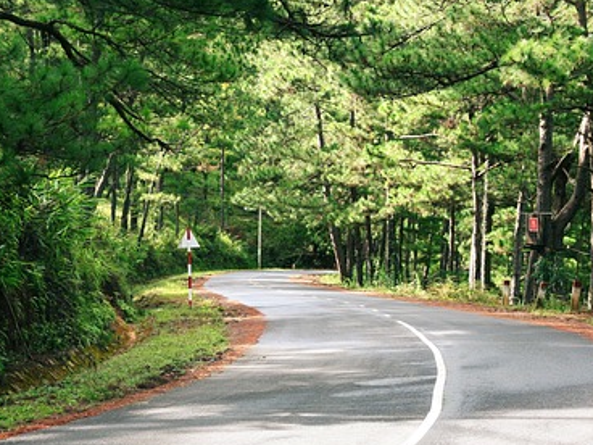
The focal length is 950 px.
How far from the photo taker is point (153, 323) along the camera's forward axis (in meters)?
24.3

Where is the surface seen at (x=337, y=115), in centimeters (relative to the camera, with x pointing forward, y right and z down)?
(4618, 199, -518)

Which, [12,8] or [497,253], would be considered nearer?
[12,8]

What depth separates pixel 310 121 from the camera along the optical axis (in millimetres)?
49271

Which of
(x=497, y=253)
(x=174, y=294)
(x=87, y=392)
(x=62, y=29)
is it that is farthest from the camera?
(x=497, y=253)

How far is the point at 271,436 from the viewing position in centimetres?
937

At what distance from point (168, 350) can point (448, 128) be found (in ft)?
66.7

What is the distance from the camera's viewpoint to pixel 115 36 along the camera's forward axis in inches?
597

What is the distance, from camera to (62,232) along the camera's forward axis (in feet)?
57.1

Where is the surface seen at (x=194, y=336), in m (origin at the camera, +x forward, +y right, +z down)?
(20.10, -2.16, 2.40)

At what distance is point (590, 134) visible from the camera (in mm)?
25535

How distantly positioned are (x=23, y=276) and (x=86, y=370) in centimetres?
186

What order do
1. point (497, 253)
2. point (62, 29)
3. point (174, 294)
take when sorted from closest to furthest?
point (62, 29) → point (174, 294) → point (497, 253)

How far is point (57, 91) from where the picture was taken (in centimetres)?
1137

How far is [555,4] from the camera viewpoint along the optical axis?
91.7 ft

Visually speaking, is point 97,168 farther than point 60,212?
No

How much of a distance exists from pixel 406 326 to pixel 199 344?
17.1 feet

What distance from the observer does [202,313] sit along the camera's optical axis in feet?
86.0

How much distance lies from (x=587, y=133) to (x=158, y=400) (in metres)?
17.5

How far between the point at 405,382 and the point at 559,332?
7934 mm

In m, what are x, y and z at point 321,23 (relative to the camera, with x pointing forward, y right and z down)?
(14.26, 0.37, -2.96)

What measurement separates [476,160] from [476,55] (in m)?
15.9

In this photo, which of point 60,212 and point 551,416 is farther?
point 60,212
